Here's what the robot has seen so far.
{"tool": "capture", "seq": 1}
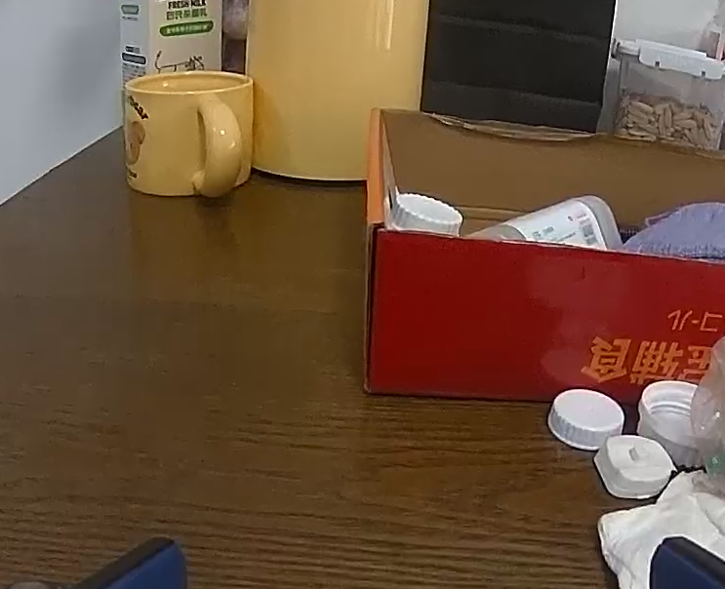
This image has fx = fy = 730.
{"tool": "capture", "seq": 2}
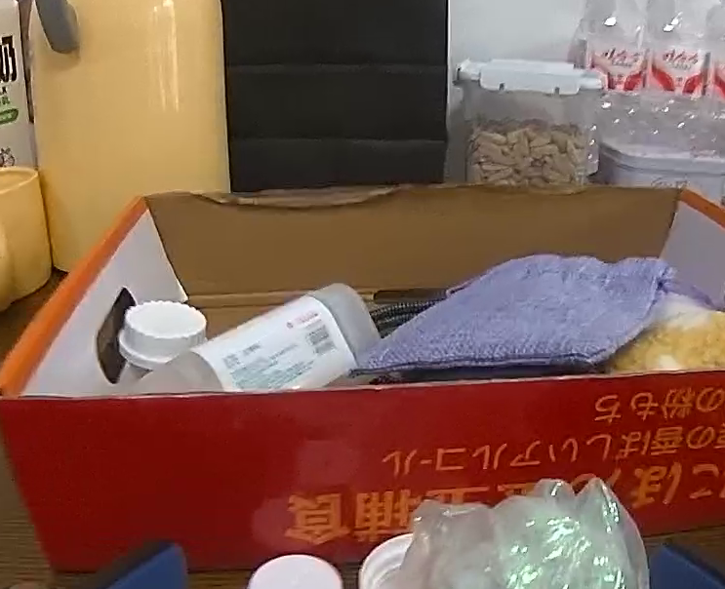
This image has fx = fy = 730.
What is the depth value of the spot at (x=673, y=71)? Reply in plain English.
62.3 centimetres.
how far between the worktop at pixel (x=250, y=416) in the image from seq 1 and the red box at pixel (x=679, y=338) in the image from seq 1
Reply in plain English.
Roughly 17.5 centimetres.
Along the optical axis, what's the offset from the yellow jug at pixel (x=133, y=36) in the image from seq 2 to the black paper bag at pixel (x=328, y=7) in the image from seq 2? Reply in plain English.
The black paper bag at pixel (x=328, y=7) in the image from seq 2 is farther by 12.7 centimetres.
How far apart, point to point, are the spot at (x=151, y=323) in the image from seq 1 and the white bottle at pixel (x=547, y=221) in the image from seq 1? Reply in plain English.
Roughly 19.1 centimetres.
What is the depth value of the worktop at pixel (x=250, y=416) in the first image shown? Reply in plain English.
Close to 27.8 centimetres.
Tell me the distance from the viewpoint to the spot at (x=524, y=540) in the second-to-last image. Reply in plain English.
About 22.2 centimetres.
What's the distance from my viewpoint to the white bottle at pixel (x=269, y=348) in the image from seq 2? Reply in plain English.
Close to 25.6 centimetres.
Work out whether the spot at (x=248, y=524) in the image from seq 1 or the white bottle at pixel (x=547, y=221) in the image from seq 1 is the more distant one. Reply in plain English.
The white bottle at pixel (x=547, y=221) in the image from seq 1 is deeper.
